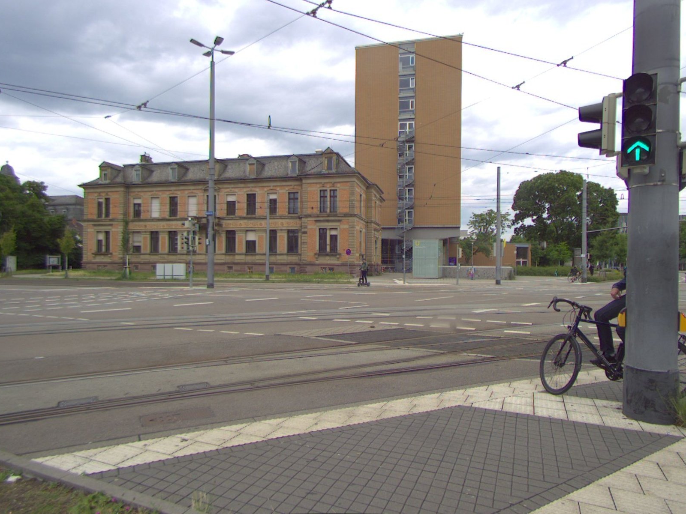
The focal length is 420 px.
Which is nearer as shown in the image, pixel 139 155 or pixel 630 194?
pixel 630 194

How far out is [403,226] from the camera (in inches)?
2839

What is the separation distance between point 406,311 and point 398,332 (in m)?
3.87

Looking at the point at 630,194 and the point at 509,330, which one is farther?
the point at 509,330

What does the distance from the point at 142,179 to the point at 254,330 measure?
50.0 meters

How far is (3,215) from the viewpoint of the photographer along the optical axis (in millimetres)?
53528

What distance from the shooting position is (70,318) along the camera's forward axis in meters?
10.5

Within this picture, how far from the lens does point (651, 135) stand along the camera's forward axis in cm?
405

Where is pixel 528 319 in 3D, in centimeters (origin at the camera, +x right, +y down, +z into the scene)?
(485, 157, 1110)

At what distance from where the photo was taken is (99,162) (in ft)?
174

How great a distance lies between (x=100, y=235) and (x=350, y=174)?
1292 inches

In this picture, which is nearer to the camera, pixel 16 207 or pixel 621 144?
pixel 621 144

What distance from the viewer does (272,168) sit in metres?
49.4

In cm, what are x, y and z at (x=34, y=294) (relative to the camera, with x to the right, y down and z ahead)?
(-1328, 155, 1801)

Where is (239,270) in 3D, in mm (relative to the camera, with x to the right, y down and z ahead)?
(-10730, 1322, 43421)

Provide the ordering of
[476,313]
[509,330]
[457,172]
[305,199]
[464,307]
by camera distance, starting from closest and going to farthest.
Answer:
1. [509,330]
2. [476,313]
3. [464,307]
4. [305,199]
5. [457,172]

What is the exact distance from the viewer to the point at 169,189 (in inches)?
2027

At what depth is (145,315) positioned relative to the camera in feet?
36.5

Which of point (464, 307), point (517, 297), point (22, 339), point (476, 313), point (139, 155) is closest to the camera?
point (22, 339)

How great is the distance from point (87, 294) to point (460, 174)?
61611mm

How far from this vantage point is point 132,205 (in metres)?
53.2

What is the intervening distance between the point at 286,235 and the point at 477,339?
4141cm

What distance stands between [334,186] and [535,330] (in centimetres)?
3792
